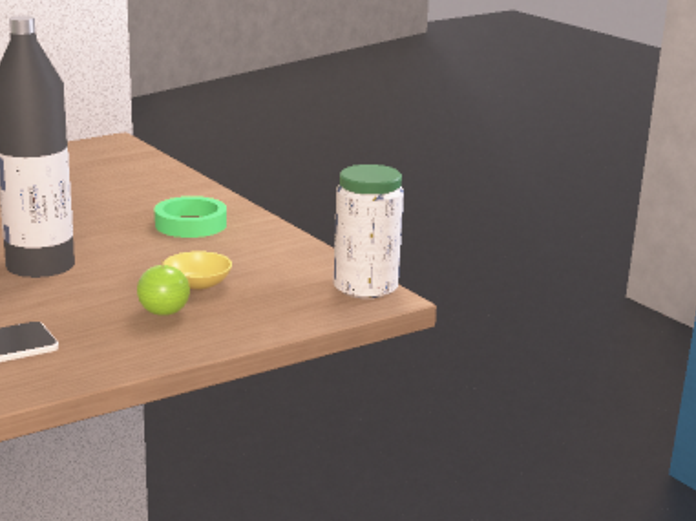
Give me the depth of the jar located at <368, 231>. Give it in metres.

Maybe 1.54 m.

Give me the depth of the point at <342, 189>. Give it in metres.

Maybe 1.55 m.

Give me the depth of the point at <209, 286>. Give it in metres.

Maybe 1.58 m.

